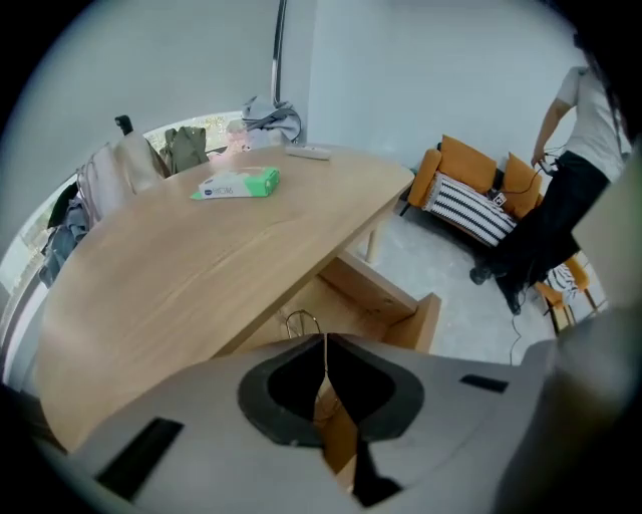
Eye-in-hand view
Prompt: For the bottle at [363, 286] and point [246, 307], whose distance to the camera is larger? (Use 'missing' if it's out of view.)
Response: missing

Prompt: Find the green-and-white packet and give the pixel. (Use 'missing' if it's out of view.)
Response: [237, 184]

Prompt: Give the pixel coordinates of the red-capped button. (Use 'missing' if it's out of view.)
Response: missing

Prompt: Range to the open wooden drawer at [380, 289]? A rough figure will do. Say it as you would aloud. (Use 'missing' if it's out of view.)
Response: seventeen centimetres

